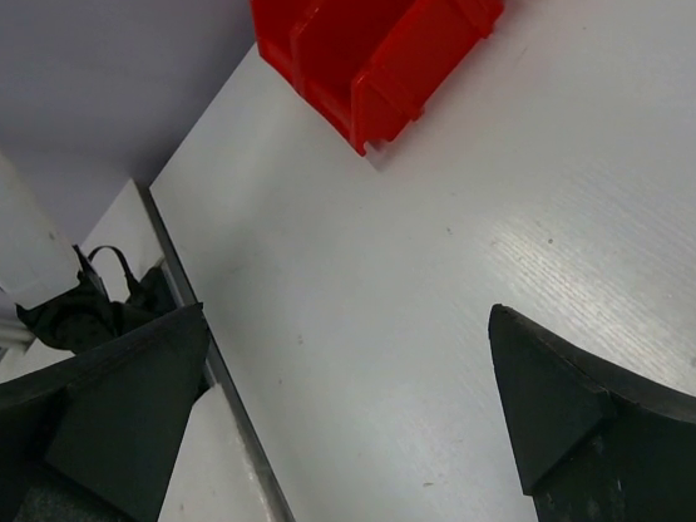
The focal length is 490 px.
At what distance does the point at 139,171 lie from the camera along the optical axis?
72.3 centimetres

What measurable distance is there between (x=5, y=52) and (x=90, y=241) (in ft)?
0.896

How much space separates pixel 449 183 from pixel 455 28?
0.409 ft

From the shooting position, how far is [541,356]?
10.3 cm

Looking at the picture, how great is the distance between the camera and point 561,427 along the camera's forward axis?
92mm

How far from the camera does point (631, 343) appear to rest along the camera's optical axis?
270 millimetres

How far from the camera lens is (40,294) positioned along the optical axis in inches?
16.43

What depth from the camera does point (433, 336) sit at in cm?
34.9

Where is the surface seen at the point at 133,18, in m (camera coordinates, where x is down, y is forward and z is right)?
(-0.297, 0.602, -0.263)

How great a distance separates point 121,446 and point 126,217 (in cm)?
65.7

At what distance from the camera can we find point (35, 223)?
0.393 metres

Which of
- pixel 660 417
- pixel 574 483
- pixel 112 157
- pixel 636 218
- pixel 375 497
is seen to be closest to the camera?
pixel 660 417

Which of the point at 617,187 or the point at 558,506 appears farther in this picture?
the point at 617,187

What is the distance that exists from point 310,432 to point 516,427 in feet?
0.960

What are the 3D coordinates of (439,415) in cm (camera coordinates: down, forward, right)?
(10.3, 32.8, 6.1)

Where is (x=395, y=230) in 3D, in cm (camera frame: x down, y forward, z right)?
(-2.5, 40.1, 3.9)

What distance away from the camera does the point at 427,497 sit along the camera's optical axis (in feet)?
1.035

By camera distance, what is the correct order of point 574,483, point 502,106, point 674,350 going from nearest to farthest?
1. point 574,483
2. point 674,350
3. point 502,106

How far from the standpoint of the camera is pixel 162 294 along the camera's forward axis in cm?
56.5

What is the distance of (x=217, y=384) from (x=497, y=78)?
365 millimetres

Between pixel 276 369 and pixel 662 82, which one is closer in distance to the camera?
pixel 662 82

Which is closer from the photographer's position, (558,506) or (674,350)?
(558,506)

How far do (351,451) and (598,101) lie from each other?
30.2 centimetres
